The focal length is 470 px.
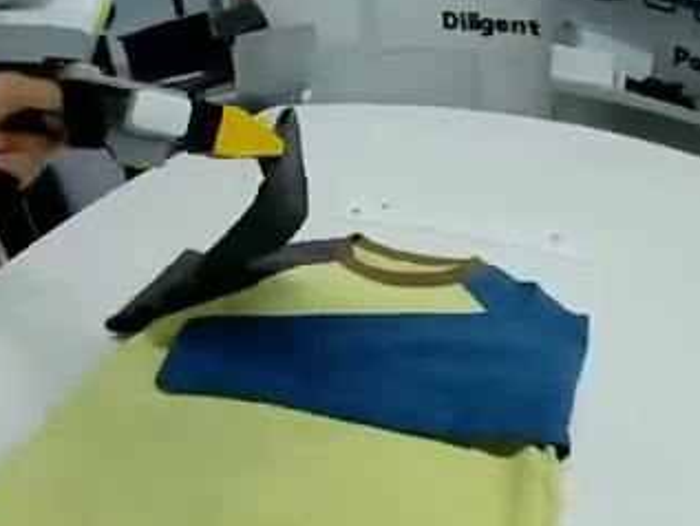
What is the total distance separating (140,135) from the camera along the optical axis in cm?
21.5

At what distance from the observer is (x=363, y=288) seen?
402 mm

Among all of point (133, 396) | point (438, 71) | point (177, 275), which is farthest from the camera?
point (438, 71)

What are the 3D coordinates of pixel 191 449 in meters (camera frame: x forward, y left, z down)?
(0.264, 0.100, 0.116)

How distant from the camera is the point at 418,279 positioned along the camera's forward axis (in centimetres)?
40.5

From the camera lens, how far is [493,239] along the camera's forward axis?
18.63 inches

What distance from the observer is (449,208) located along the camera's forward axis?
0.542m

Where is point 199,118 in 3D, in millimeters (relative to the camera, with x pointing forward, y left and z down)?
(230, 75, -79)

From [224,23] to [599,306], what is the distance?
258.1 centimetres

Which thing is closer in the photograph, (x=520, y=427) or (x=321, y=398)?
(x=520, y=427)

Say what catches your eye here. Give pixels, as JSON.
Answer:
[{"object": "black sleeve", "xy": [237, 237]}]

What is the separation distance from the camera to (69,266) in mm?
522

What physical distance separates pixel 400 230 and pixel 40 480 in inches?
16.21

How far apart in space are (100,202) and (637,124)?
2.431 metres

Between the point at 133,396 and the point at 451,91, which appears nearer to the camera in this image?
the point at 133,396

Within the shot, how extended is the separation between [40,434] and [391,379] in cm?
26.6

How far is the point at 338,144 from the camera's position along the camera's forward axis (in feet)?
2.643

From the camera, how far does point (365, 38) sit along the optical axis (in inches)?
94.11
